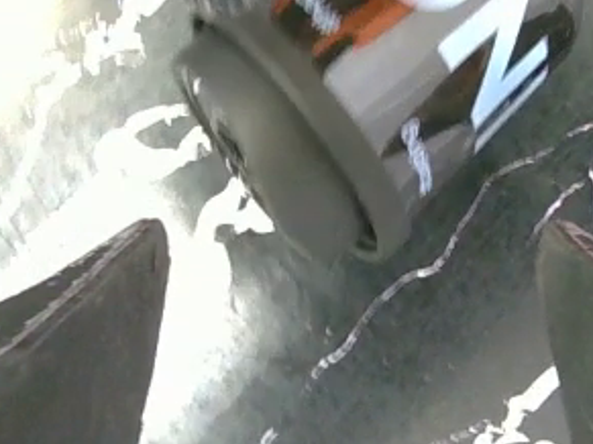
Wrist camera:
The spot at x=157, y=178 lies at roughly 271 millimeters from the camera.
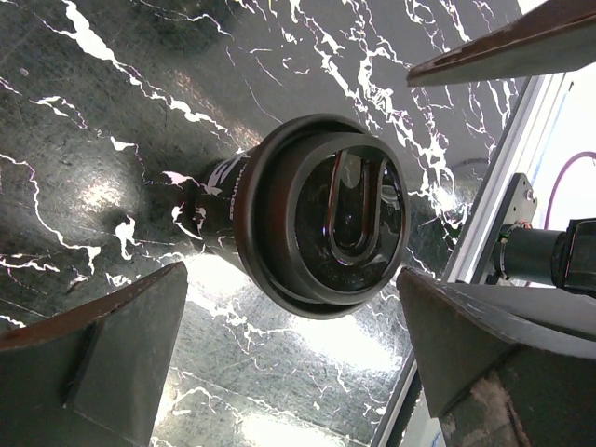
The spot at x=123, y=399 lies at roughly 94 millimeters from the camera.
